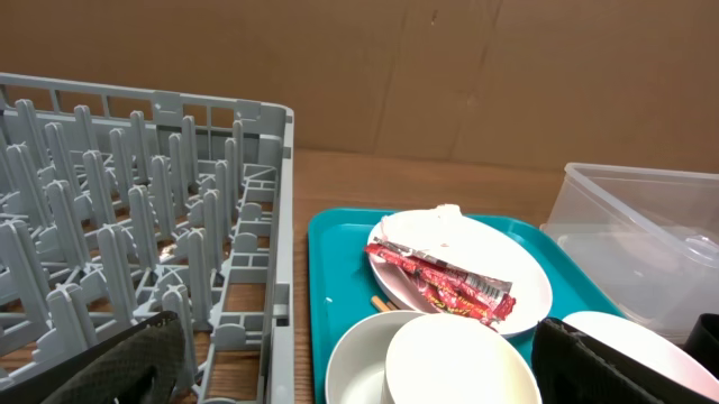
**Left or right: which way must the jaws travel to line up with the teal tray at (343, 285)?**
I'd say left.

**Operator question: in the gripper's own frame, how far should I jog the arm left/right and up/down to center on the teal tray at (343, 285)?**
It's 0.6 inches to the left and 5.9 inches down.

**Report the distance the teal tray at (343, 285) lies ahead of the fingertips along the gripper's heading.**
Roughly 8.1 inches.

